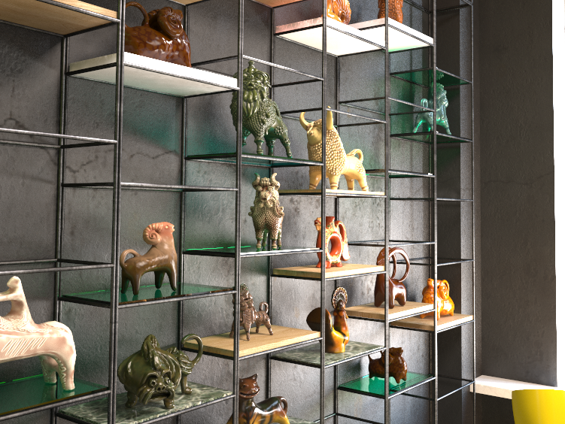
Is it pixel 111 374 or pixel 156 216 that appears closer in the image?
pixel 111 374

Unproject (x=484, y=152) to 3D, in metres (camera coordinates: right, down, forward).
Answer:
(1.24, -0.36, 4.07)

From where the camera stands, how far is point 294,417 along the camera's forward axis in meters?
2.67

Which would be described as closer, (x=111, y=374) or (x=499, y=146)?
(x=111, y=374)

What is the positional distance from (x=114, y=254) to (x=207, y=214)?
0.69 meters

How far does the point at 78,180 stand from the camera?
2.03m

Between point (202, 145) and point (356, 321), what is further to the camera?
point (356, 321)

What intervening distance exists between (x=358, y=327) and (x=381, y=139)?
0.98 m

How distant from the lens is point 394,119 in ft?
11.8

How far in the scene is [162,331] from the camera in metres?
2.32

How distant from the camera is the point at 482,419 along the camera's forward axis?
4088mm

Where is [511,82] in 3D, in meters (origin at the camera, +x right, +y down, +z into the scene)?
(1.38, -0.78, 3.96)

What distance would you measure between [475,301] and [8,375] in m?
2.88

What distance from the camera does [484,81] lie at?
13.3 feet

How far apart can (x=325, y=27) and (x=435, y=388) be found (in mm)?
1883

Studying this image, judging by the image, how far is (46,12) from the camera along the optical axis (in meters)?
1.74

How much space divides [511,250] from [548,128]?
29.3 inches

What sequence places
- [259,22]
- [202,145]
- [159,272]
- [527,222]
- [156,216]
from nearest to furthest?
[159,272] < [156,216] < [202,145] < [259,22] < [527,222]

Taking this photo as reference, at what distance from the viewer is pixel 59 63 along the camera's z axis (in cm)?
197

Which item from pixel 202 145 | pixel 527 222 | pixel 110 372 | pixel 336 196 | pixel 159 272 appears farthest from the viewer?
pixel 527 222

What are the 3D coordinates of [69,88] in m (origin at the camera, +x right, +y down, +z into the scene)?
(-0.65, -0.38, 2.00)

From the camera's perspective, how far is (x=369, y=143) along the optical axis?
134 inches

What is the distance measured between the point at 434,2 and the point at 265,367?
2.01 m
